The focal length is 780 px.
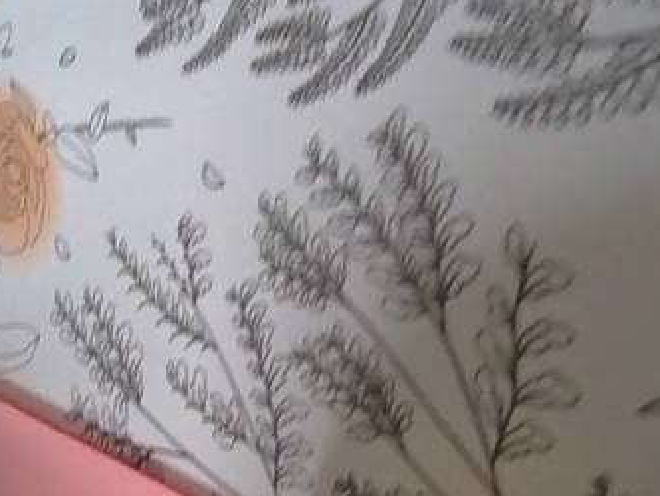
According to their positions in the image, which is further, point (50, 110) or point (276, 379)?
point (50, 110)

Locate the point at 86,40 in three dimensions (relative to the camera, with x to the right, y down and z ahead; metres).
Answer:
(-0.036, -0.031, 0.113)

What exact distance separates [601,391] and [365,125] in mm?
36

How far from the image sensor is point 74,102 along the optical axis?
11.7cm

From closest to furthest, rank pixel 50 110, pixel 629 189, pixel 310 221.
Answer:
pixel 629 189
pixel 310 221
pixel 50 110

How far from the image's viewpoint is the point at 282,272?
0.09m

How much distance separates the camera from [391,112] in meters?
0.08

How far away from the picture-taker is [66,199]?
0.396ft

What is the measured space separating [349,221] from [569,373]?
28mm

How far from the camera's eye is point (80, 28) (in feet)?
0.37

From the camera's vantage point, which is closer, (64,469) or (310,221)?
(310,221)

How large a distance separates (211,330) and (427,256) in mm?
35

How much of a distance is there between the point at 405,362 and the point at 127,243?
49 millimetres

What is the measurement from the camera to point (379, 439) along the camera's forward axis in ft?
0.28

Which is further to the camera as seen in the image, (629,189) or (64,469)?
(64,469)

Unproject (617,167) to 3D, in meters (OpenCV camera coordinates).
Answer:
(0.025, -0.007, 0.068)

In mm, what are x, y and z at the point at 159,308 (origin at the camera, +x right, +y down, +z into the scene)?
(-24, 9, 109)

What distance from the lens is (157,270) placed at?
108mm

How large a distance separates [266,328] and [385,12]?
0.130ft

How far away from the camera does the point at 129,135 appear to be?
0.11 metres

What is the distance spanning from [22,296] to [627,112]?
0.343ft

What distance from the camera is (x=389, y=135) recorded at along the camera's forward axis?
82mm

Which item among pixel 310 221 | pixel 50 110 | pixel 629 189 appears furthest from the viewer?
pixel 50 110
